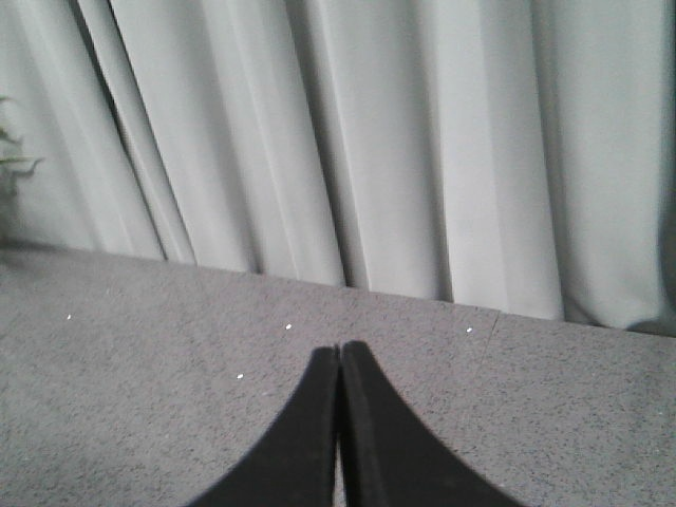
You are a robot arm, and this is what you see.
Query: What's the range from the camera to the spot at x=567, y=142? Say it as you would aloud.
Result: five hundred sixty-seven millimetres
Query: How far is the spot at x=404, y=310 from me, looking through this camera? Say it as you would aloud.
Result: six hundred sixty-four millimetres
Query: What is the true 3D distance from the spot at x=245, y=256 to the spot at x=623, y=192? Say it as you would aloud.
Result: five hundred twenty-seven millimetres
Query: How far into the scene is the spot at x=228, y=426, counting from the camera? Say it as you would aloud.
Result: five hundred thirty-one millimetres
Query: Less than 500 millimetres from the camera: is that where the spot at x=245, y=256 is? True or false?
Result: false
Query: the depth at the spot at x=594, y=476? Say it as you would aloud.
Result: four hundred twenty-two millimetres
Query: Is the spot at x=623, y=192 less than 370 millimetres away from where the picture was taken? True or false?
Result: false
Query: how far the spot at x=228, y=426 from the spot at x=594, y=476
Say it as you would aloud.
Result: three hundred thirty-eight millimetres
